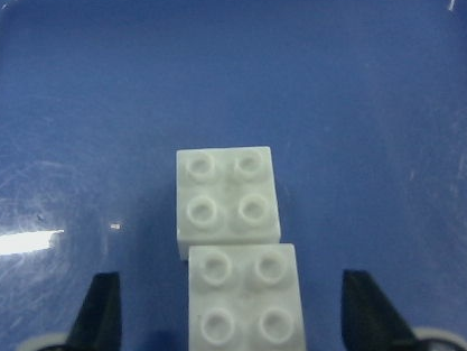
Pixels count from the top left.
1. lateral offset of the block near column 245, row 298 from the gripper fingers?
right by 0.4 cm
